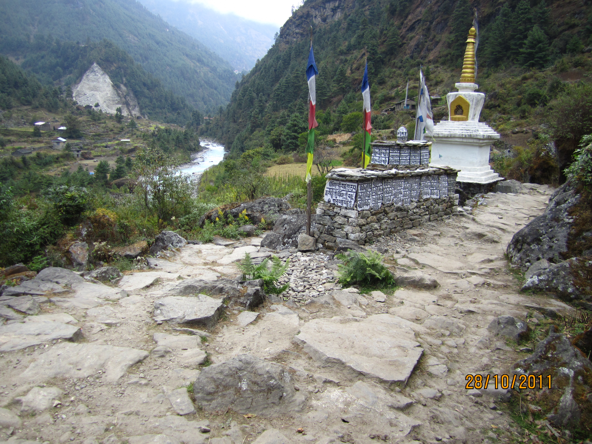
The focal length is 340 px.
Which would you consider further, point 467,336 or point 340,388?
point 467,336

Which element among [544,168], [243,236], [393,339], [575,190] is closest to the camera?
[393,339]

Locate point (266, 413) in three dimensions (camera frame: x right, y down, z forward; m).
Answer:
(-0.22, 1.42, 2.50)

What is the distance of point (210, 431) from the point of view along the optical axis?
2.29 meters

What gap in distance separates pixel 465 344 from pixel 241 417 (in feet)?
7.91

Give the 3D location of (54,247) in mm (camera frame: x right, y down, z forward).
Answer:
(-4754, 495, 6633)

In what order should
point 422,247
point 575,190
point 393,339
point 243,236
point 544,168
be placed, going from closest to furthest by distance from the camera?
1. point 393,339
2. point 575,190
3. point 422,247
4. point 243,236
5. point 544,168

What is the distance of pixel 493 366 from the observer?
122 inches

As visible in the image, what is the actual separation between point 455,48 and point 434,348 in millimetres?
49399

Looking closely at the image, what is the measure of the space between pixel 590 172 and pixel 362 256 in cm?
341

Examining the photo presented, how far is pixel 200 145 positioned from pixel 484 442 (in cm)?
7809

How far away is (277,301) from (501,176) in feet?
39.6

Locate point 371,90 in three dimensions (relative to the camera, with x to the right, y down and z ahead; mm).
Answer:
(10958, -18976, 48656)

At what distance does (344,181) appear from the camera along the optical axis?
640cm

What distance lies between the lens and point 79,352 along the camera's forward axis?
2992 millimetres

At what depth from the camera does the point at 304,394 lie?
8.80 ft

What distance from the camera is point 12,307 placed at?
368cm

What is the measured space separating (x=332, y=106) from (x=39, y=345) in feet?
175

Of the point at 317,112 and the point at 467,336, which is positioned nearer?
the point at 467,336

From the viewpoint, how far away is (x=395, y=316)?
4.12m

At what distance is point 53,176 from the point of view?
37.8 m

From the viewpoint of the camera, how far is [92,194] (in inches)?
305

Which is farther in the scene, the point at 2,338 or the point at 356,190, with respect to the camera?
the point at 356,190
